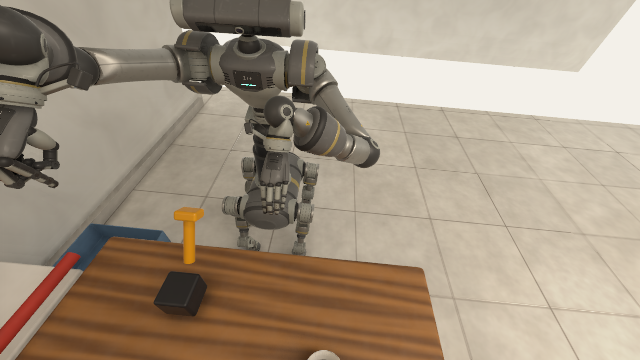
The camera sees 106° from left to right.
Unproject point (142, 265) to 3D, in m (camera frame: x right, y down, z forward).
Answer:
(-0.571, 0.275, 0.780)

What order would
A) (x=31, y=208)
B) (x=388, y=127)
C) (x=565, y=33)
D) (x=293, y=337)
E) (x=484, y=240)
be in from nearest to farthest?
(x=293, y=337) < (x=31, y=208) < (x=484, y=240) < (x=388, y=127) < (x=565, y=33)

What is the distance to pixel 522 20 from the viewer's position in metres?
4.02

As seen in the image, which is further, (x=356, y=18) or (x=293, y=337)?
(x=356, y=18)

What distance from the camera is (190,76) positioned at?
79.5cm

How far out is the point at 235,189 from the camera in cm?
202.6

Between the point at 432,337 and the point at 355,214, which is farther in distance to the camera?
the point at 355,214

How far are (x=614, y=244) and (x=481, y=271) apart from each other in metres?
1.19

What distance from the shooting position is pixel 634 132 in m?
3.07

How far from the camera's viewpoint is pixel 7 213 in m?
1.23

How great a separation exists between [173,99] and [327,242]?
2.10m

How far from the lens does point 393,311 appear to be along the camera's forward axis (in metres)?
0.73

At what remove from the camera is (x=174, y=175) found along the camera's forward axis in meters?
2.10

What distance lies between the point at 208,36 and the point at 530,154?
10.526ft

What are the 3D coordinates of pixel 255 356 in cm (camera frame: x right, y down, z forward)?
(-16.8, 46.0, 63.2)

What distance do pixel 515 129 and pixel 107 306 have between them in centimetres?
387.4

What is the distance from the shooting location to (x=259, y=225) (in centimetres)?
124.4

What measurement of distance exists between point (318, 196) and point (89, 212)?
161.2cm

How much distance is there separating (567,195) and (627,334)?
1.18m

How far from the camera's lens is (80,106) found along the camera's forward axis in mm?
1537

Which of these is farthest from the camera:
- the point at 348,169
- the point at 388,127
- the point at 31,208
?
the point at 388,127

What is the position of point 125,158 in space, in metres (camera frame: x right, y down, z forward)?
(-1.540, -0.170, 1.922)

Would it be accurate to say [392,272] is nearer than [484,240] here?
Yes
